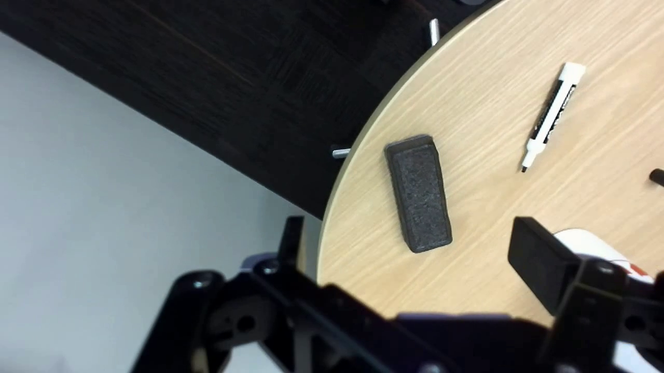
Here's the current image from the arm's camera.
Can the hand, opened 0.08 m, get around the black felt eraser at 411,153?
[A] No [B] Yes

[B] Yes

